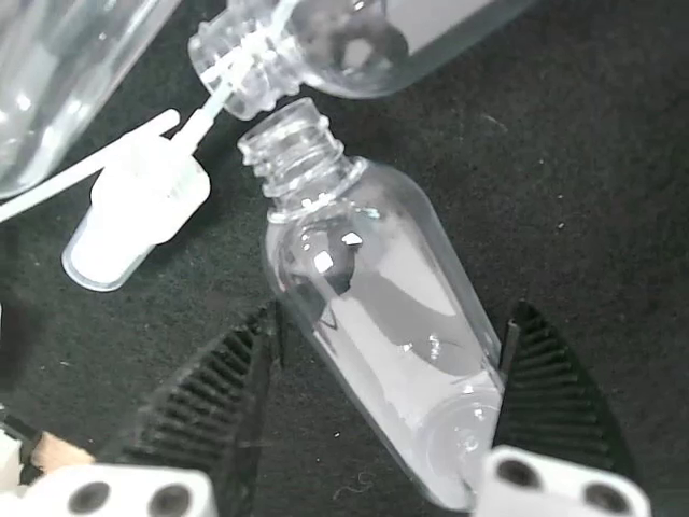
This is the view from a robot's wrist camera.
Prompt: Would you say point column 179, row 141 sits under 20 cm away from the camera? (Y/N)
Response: Y

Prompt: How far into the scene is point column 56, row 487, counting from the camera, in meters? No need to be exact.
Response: Its depth is about 0.07 m.

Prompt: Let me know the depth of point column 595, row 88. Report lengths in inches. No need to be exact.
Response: The depth is 5 in.

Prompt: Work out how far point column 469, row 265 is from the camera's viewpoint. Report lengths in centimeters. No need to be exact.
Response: Somewhere near 14 cm.

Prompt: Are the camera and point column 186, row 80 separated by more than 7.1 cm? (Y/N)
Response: Y

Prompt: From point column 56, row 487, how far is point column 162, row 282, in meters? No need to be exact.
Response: Roughly 0.08 m in a straight line.

